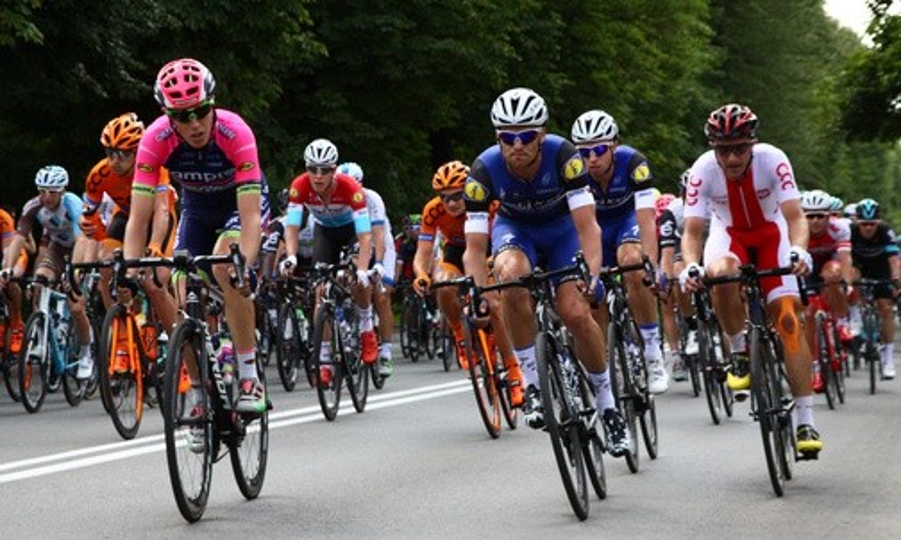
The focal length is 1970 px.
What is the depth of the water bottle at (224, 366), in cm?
946.9
